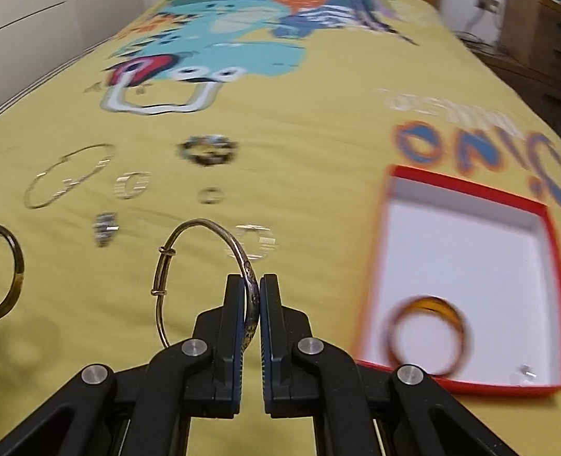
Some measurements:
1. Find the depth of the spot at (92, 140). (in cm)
42.5 centimetres
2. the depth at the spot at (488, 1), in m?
1.219 metres
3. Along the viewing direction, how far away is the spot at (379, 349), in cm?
22.7 centimetres
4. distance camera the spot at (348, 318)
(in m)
0.245 metres
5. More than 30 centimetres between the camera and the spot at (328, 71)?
yes
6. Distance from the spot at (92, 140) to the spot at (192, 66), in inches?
11.7 inches
